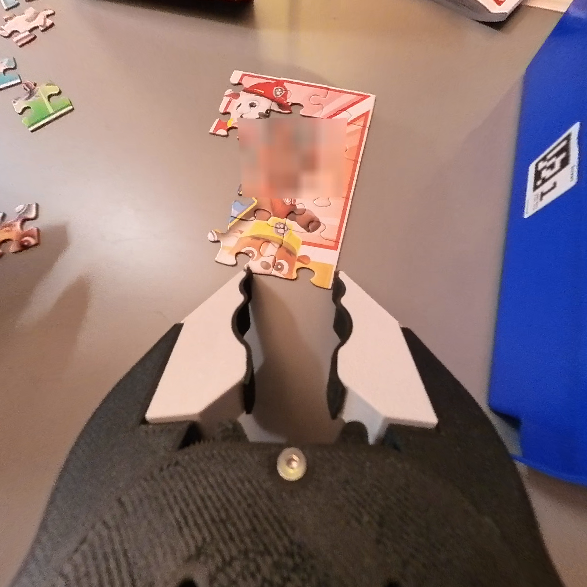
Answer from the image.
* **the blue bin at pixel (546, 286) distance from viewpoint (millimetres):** 116
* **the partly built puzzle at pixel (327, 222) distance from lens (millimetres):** 167
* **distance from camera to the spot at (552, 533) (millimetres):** 119
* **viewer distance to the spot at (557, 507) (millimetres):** 122
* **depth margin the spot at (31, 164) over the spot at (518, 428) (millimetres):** 50
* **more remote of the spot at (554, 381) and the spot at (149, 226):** spot at (149, 226)
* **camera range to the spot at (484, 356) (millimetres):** 142
